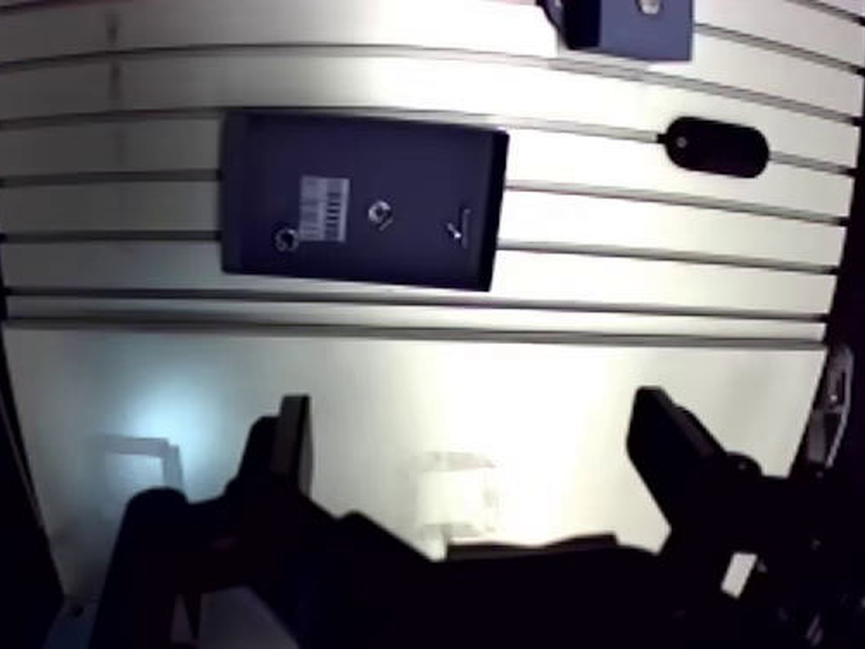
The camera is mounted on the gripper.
With the gripper opened to 60 mm, will the dark flat tray fit between the fingers?
[A] Yes
[B] No
Answer: [B]
How long is it, the dark flat tray?
[A] 98 mm
[B] 214 mm
Answer: [B]
Can I get the width of the white label?
[A] 21 mm
[B] 38 mm
Answer: [B]
Say the depth of the white label.
[A] 235 mm
[B] 509 mm
Answer: [B]
